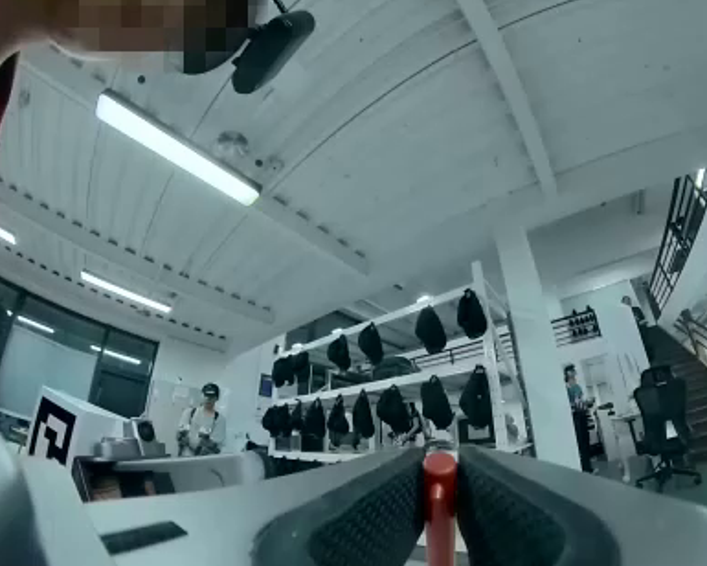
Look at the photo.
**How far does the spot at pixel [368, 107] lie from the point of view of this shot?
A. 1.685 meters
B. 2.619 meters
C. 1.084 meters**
A. 1.685 meters

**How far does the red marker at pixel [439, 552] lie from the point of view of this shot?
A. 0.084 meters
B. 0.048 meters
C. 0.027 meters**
A. 0.084 meters

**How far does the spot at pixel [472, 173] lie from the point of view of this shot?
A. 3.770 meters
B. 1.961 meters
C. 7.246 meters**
B. 1.961 meters

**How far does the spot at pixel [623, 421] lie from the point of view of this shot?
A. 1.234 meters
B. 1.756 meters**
B. 1.756 meters

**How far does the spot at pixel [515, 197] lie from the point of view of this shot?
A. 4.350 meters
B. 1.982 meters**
B. 1.982 meters

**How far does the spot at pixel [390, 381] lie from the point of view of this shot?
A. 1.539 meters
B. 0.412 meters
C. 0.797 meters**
A. 1.539 meters

